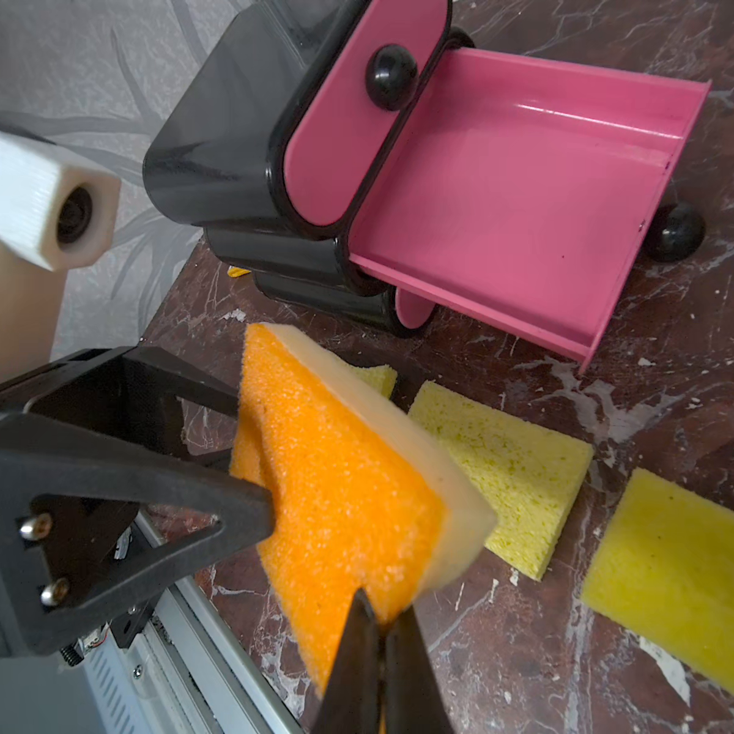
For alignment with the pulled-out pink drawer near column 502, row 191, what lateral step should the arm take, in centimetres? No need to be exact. 9 to the right
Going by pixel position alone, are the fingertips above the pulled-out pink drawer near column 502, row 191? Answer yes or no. no
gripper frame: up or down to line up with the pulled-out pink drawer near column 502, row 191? up
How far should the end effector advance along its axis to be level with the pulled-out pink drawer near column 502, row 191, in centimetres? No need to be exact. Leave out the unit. 25
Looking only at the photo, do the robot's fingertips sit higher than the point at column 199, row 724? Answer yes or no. yes
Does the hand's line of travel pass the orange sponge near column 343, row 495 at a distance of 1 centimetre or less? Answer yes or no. no
